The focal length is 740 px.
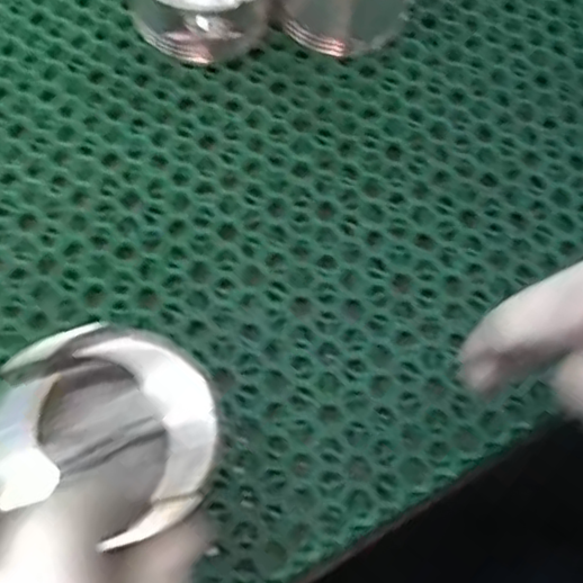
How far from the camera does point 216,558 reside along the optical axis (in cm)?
27.3

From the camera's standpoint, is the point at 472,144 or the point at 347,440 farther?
the point at 472,144

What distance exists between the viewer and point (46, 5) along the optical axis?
0.327 meters

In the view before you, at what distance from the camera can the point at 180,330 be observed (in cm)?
29.3

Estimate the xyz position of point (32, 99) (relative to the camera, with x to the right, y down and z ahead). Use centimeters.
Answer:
(-11.5, -8.5, 31.2)

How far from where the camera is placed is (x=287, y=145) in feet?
1.049

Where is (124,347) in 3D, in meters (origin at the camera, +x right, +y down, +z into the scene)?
(-0.056, 0.018, 0.246)

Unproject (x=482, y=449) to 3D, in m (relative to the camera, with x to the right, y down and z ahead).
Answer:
(0.071, 0.058, 0.292)

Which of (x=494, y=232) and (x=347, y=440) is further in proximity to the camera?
(x=494, y=232)

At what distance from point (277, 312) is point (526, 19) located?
7.56 inches

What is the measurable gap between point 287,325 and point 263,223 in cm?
4.5

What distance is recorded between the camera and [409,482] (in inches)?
11.23

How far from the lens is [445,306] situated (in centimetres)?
30.8

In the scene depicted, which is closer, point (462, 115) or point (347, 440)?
point (347, 440)

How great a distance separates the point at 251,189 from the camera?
0.313 metres

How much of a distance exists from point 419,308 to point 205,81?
138 millimetres

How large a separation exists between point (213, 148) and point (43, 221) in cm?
7.8

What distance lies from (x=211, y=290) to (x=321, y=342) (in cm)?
4.9

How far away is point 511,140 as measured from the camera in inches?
13.05

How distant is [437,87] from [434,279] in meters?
0.094

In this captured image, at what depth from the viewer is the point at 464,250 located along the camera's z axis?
316 mm
